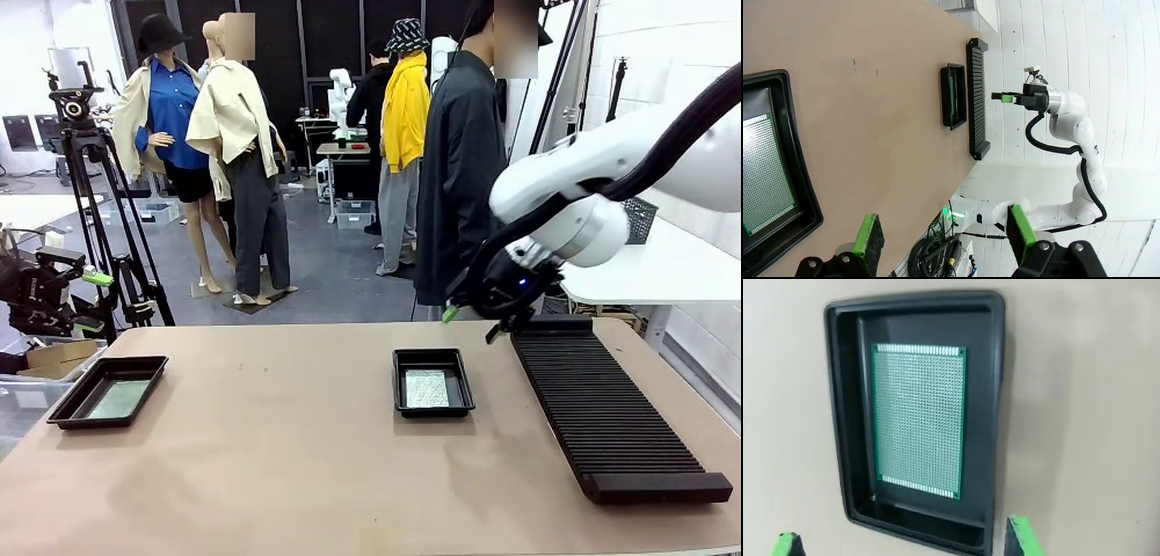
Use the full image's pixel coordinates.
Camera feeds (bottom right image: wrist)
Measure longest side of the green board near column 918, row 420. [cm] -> 12.0
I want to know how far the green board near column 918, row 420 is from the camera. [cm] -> 28.1
